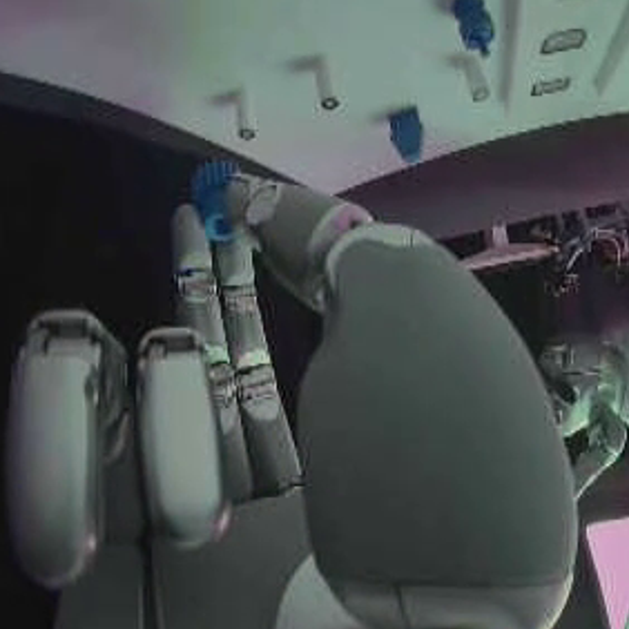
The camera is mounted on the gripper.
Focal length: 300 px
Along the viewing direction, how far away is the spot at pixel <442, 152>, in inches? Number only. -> 8.7
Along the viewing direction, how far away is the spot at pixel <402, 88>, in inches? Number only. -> 5.5
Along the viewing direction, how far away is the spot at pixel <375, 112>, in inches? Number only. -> 6.3
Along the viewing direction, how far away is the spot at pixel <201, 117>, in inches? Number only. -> 5.3
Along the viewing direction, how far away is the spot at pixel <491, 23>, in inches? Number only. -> 3.4
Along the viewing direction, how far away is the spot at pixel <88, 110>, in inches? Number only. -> 4.0
